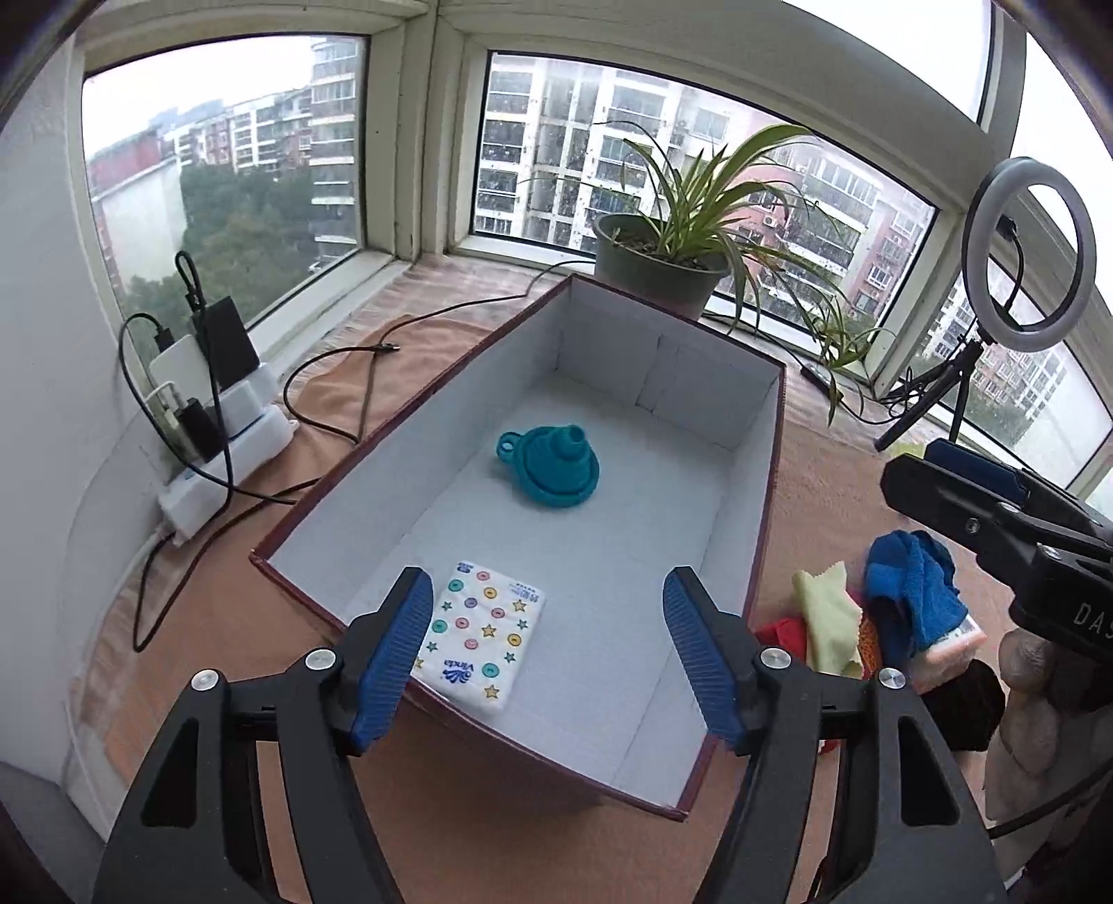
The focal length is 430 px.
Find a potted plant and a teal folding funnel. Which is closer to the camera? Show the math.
Potted plant: pixel (661, 268), depth ≈ 35.9 cm
Teal folding funnel: pixel (554, 463), depth ≈ 29.2 cm
Comparison: 29.2 < 35.9
Answer: teal folding funnel
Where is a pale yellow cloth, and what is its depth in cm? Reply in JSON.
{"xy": [828, 612], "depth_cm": 21.2}
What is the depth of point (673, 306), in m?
0.40
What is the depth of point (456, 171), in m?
0.46
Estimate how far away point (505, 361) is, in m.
0.29
